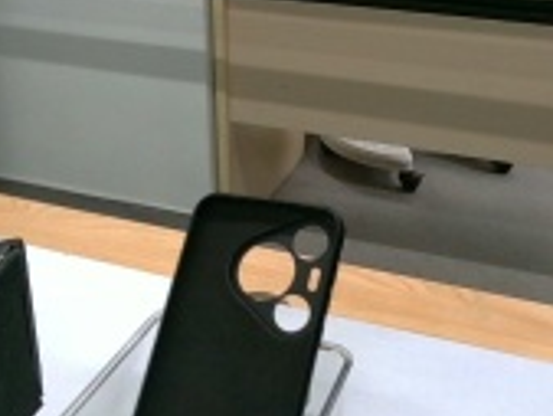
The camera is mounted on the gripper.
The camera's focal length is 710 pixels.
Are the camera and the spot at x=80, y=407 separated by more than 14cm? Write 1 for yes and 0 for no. 1
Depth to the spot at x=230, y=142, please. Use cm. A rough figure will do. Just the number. 168
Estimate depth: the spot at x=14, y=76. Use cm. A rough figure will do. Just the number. 177
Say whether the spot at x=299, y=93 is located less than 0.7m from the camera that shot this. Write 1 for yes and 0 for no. 0
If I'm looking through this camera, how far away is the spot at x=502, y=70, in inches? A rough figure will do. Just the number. 54
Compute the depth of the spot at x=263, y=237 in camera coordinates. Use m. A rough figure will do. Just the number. 0.35
